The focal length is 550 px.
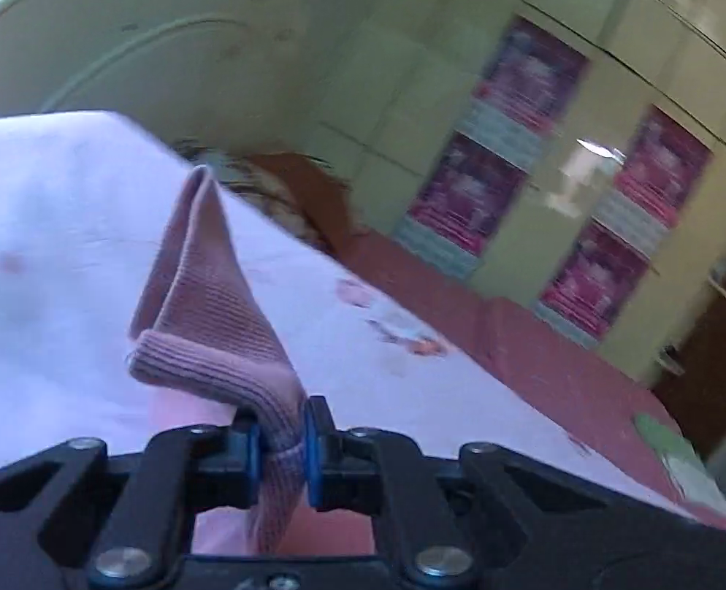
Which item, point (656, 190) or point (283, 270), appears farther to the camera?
point (656, 190)

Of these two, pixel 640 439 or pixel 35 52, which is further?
pixel 640 439

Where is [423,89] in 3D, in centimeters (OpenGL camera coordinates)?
(28.4, 88.8, -225.2)

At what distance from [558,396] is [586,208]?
1.237 meters

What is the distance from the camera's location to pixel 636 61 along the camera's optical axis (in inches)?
80.76

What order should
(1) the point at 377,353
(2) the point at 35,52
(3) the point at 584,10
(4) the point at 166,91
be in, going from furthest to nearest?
(3) the point at 584,10 → (4) the point at 166,91 → (2) the point at 35,52 → (1) the point at 377,353

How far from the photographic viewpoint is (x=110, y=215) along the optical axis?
32.1cm

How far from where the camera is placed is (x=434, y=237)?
2442mm

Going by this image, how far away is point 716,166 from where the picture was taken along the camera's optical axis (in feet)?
6.952

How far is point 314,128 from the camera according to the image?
2.358 m

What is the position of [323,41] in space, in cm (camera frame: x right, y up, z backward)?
(-12.5, 94.3, -187.9)

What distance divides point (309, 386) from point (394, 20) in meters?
2.224

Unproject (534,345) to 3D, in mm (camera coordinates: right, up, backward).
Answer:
(542, -160, -1655)

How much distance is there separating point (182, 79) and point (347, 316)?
0.849m

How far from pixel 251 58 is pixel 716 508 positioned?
1795 millimetres

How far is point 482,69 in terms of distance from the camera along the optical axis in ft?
7.178

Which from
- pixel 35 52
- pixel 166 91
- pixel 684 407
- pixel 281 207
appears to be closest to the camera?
pixel 35 52

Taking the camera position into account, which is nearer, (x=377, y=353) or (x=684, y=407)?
(x=377, y=353)

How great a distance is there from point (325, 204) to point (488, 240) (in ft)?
3.528

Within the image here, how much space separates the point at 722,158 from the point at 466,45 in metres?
1.331

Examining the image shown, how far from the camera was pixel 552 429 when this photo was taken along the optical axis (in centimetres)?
47.7

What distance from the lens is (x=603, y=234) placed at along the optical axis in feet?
7.619

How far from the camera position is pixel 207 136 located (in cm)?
131.3
